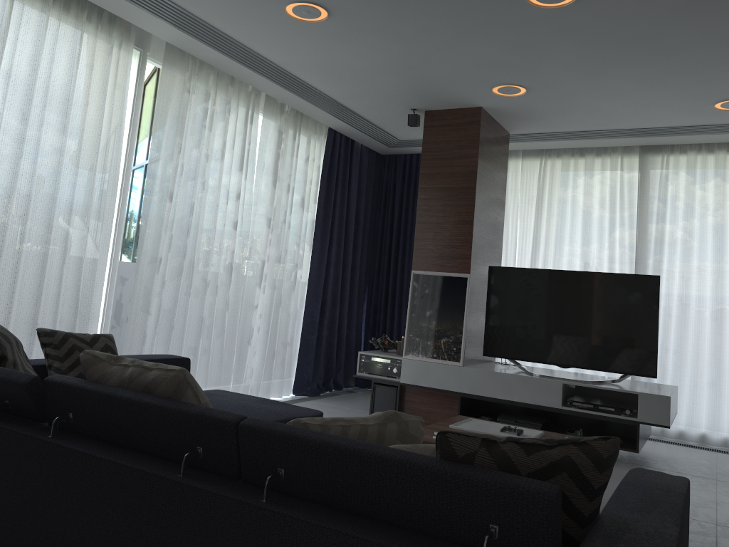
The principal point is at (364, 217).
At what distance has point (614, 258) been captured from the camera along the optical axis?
19.0 feet

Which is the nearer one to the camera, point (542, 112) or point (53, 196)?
point (53, 196)

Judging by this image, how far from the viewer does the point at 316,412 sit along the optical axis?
354cm

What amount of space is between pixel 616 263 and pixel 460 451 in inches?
193

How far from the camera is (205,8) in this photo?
12.2 ft

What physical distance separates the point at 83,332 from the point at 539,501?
3376 mm

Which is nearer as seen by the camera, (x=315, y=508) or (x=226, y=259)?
(x=315, y=508)

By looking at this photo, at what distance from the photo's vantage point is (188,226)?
178 inches

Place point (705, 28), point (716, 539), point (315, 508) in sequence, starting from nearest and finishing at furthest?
point (315, 508) < point (716, 539) < point (705, 28)

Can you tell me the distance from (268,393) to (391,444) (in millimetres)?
3911

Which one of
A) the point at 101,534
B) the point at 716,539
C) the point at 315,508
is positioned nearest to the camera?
the point at 315,508

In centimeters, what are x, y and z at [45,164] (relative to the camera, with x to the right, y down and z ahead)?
(-186, -31, 368)

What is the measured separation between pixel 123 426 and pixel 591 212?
5.04 meters

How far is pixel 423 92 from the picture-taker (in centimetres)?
483

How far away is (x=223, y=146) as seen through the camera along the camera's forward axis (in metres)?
4.82

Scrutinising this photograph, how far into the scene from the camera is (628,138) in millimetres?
5553

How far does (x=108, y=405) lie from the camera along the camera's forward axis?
1886 millimetres

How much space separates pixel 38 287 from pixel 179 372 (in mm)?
2185

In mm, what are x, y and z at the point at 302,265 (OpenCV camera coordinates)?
(-576, 443, 5818)

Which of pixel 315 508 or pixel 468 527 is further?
pixel 315 508

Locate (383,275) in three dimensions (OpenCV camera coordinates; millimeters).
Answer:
(205, 637, 6830)

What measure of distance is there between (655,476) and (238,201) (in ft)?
12.3

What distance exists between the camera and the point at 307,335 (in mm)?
5901
